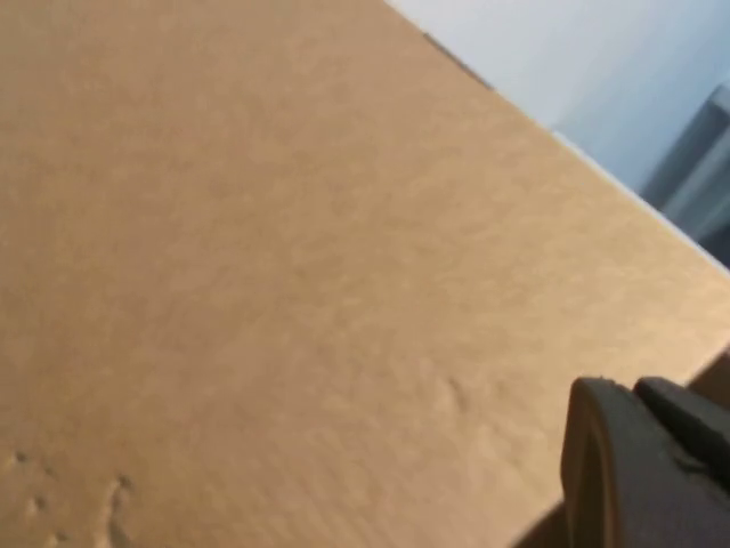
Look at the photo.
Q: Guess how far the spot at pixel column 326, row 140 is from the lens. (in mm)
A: approx. 244 mm
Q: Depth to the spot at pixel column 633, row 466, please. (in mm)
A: approx. 88 mm
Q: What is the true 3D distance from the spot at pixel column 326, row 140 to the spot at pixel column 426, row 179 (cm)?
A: approx. 3.8 cm
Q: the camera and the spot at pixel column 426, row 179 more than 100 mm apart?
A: yes
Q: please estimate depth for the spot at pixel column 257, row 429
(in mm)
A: approx. 162 mm
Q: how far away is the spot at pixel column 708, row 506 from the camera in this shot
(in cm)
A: approx. 8.0 cm
